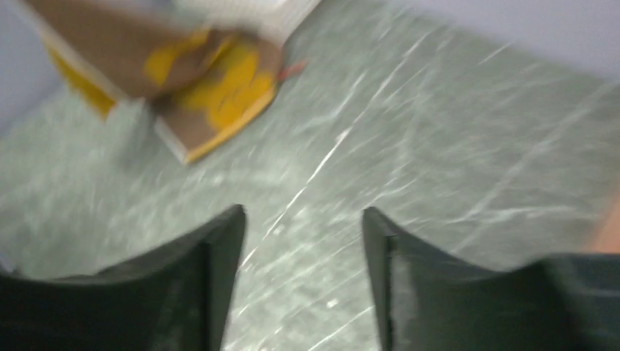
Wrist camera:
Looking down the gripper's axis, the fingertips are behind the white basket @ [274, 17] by 43 centimeters.
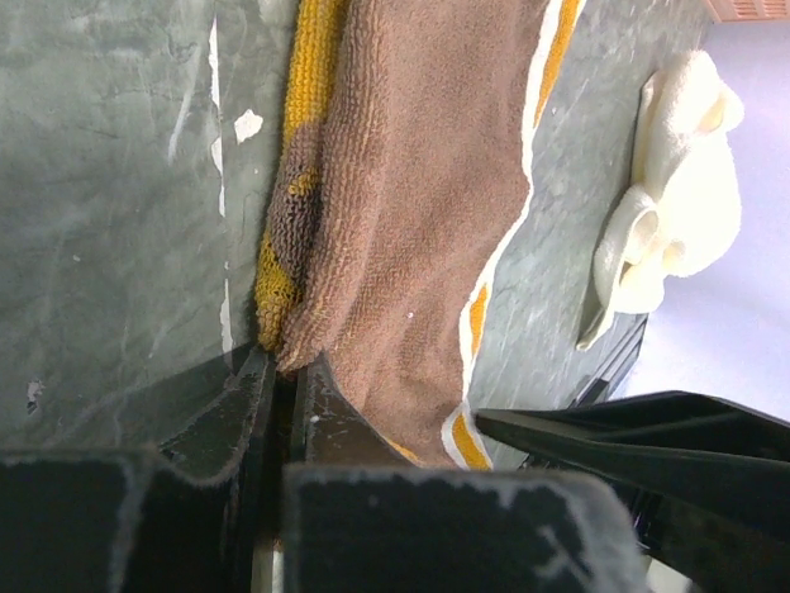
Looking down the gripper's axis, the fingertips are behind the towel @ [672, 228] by 21 centimeters.
